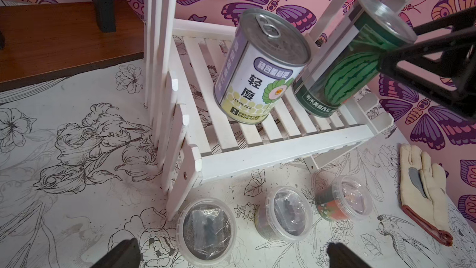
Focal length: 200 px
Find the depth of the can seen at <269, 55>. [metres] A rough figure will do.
Approximately 0.16 metres
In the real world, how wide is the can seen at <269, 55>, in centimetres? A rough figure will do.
Approximately 6 centimetres
